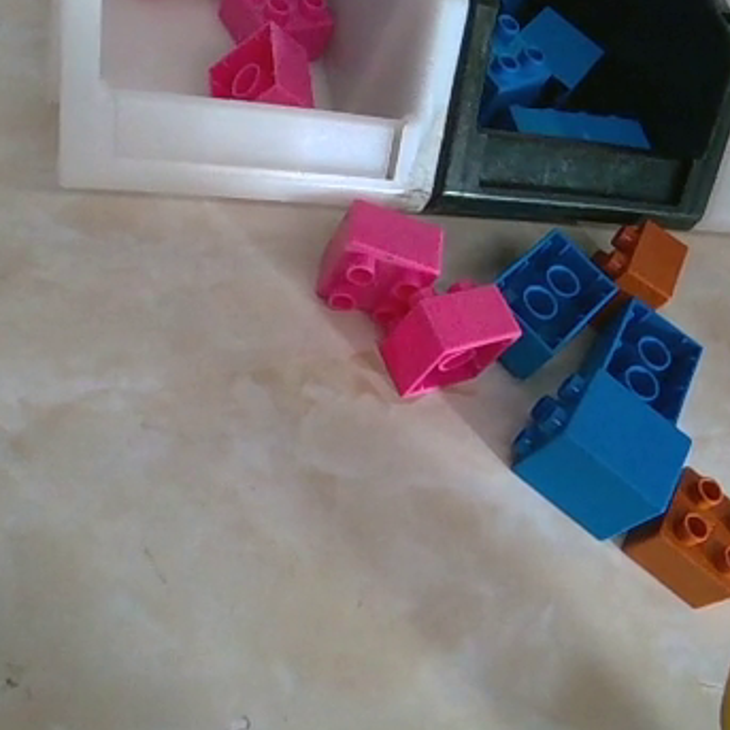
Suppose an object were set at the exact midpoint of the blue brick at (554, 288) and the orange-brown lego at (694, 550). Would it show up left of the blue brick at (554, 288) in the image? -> no
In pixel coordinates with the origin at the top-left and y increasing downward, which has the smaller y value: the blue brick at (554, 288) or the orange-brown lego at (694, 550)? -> the blue brick
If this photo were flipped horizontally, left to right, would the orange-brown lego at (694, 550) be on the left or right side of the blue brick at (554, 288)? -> left
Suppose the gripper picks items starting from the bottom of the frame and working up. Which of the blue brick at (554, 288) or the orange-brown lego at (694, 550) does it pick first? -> the orange-brown lego
